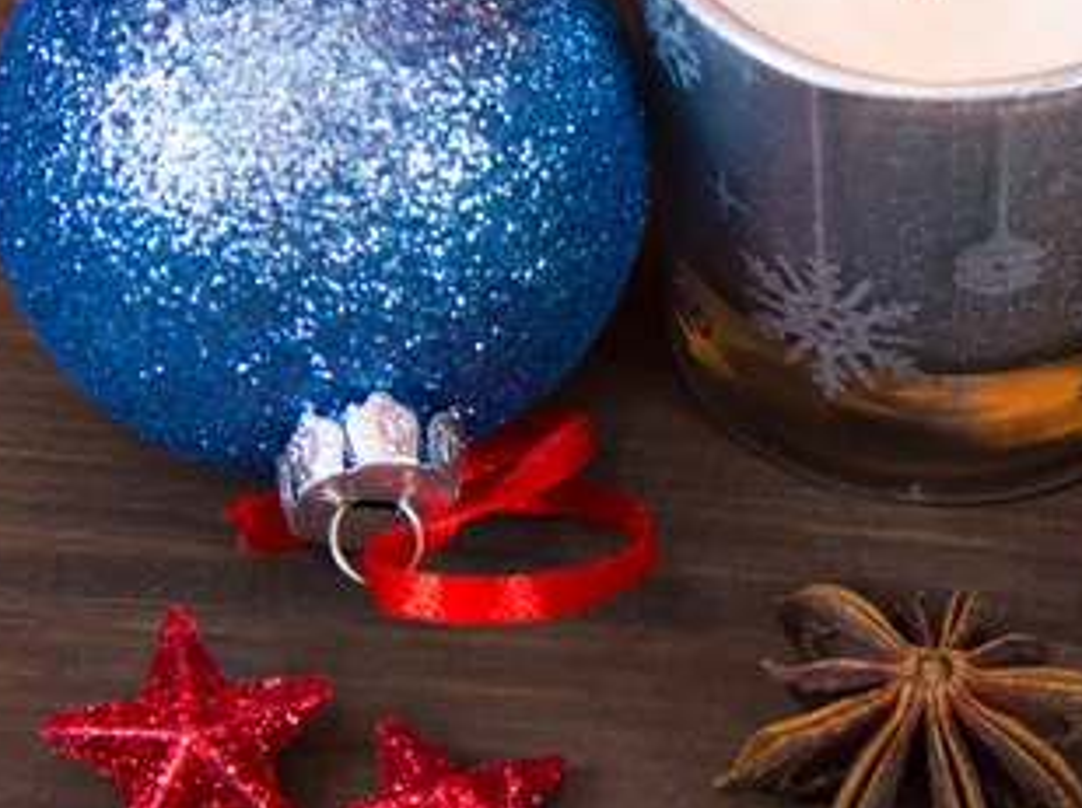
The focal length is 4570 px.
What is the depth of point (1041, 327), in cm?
41.9
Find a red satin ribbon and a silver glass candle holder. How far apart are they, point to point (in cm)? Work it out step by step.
Red satin ribbon: pixel (491, 491), depth: about 43.1 cm
Silver glass candle holder: pixel (940, 190), depth: about 40.4 cm
Difference in the image plane: about 5.1 cm
Depth difference = 43.1 - 40.4 = 2.7 cm
Distance = sqrt(difference in the image plane^2 + depth difference^2) = sqrt(5.1^2 + 2.7^2) = 5.8 cm
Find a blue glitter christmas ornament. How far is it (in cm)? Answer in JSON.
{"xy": [313, 141], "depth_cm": 39.8}
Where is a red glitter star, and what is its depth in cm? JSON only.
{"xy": [190, 750], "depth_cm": 40.1}
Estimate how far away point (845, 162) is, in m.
0.403
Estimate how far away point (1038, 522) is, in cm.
43.5
